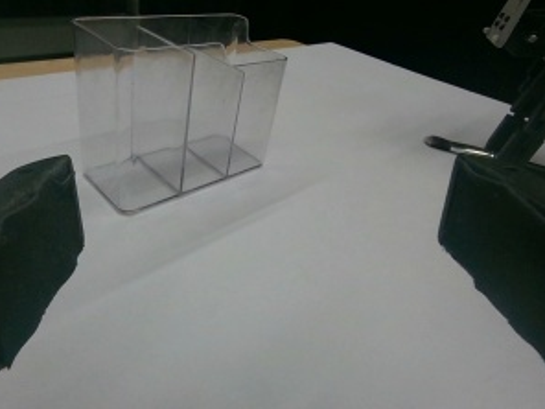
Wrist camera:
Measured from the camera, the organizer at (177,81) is 0.221 m away.
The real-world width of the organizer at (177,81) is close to 0.132 m.
